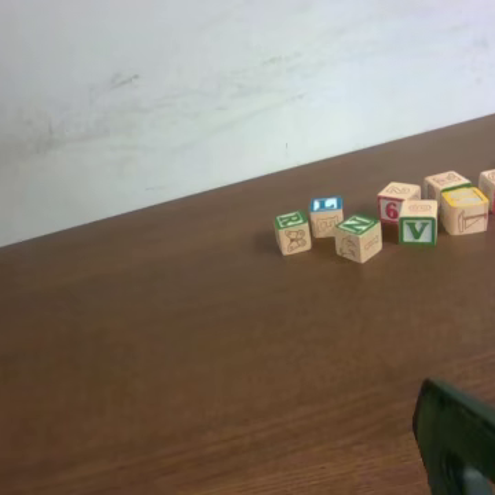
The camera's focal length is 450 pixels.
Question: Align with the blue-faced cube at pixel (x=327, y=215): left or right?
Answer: Right

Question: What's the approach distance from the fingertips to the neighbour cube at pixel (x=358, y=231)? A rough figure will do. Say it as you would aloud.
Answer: Two hundred eighty-nine millimetres

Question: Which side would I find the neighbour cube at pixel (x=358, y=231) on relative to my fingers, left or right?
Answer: Right

